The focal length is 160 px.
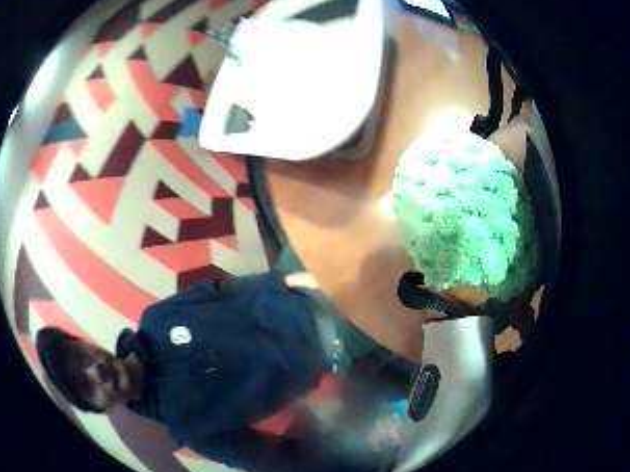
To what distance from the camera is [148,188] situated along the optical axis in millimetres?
920

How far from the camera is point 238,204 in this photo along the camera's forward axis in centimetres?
173.2

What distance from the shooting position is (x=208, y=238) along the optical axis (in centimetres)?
123.5

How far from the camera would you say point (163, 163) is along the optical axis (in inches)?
43.36

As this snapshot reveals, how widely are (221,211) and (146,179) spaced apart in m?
0.842

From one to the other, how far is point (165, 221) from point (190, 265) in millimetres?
457

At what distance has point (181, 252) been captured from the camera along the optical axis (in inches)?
38.42

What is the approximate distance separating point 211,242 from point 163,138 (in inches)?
56.38

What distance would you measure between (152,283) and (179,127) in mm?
1875

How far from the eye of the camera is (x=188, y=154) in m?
1.403

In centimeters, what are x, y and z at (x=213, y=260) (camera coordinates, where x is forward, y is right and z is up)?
(115.1, -82.2, -22.2)

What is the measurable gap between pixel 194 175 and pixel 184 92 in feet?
4.112

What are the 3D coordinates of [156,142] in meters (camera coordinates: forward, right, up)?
(1.043, -1.707, 1.031)

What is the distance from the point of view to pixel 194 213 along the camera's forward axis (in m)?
1.238

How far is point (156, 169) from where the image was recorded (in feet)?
3.372

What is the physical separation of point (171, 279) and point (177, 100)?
2.173 meters

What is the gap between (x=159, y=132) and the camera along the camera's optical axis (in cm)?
104.2

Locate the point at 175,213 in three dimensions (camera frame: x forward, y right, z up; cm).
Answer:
(108.0, -121.7, 18.5)
